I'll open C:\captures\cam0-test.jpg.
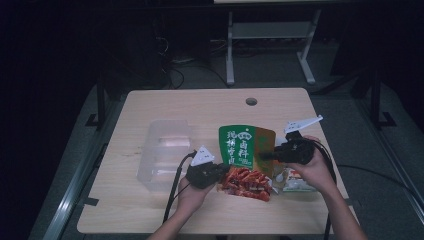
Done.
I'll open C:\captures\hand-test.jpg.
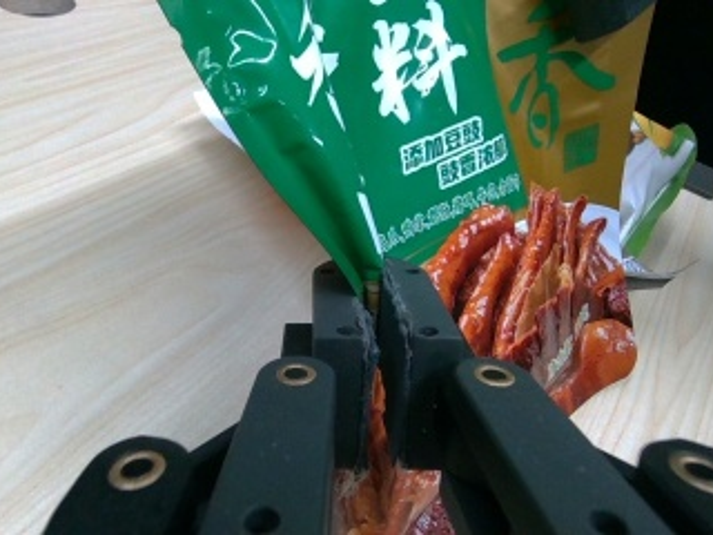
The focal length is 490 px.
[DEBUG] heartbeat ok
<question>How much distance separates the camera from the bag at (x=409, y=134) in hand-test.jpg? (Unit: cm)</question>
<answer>12.3 cm.</answer>
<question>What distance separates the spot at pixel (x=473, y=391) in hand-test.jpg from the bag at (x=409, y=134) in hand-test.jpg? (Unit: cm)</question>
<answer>7.4 cm.</answer>
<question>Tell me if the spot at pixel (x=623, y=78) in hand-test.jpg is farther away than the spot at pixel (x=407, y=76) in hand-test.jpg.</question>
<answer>Yes.</answer>
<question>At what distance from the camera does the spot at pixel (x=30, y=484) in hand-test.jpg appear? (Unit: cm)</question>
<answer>13.5 cm.</answer>
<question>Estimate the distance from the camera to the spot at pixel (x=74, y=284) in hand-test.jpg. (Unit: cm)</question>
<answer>18.3 cm.</answer>
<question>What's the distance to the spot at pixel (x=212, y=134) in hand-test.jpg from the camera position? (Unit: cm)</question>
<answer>26.6 cm.</answer>
